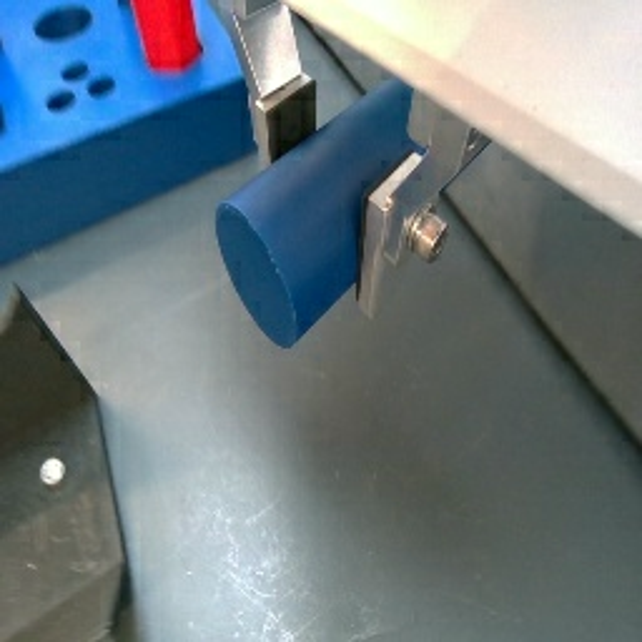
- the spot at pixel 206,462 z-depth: 8 in
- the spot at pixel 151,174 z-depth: 11 in
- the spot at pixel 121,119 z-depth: 10 in
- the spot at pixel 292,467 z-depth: 8 in
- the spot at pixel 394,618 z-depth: 7 in
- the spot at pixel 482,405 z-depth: 9 in
